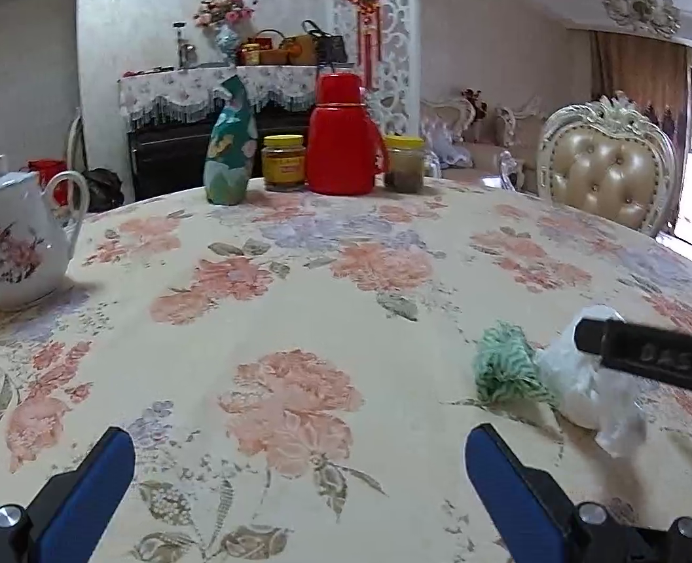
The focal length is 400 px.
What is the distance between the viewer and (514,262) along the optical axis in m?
0.491

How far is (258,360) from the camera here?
0.288 metres

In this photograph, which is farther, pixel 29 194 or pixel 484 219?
pixel 484 219

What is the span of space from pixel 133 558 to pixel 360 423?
0.151 metres

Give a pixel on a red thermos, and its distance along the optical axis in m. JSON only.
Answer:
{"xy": [340, 135], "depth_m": 0.724}

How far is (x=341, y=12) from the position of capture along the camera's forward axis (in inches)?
96.86

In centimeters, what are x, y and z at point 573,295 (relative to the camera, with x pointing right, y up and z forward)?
(26.3, -1.0, 41.4)

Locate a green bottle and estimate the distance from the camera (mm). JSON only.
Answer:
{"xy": [230, 149], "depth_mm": 663}

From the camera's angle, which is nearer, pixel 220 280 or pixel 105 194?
pixel 220 280

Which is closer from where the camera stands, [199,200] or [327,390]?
[327,390]

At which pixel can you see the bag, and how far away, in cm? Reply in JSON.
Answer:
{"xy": [591, 391], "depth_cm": 20.6}

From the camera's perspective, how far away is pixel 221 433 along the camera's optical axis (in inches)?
8.59

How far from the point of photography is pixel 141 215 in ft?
2.126

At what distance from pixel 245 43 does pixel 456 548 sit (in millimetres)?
2761

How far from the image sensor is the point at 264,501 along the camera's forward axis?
17.7 centimetres

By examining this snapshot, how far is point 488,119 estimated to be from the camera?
12.156ft

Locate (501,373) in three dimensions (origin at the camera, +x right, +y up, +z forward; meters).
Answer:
(0.102, -0.057, 0.243)

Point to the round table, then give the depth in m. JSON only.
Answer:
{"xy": [270, 279], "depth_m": 0.415}

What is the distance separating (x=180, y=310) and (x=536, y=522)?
34.1 cm

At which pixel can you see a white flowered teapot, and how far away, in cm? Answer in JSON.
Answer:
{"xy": [8, 252], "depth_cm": 29.8}

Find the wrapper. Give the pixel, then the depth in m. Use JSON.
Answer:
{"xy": [507, 365], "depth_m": 0.244}

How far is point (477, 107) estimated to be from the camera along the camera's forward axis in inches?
138.63

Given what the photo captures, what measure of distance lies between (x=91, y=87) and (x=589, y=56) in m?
5.754
